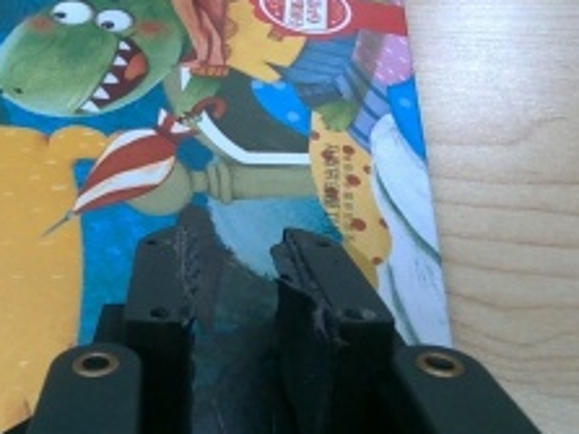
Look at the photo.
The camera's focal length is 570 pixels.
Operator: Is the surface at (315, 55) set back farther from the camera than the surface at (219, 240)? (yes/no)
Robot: Yes
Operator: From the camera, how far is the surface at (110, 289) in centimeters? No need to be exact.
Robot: 10cm
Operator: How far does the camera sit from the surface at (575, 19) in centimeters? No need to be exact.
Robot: 20cm
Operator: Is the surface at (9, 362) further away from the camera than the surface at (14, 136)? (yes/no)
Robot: No
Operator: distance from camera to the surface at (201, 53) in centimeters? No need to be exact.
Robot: 17cm
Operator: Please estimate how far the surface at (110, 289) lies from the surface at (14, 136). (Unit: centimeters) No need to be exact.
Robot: 6cm
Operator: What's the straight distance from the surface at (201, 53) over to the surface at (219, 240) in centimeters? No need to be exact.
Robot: 7cm
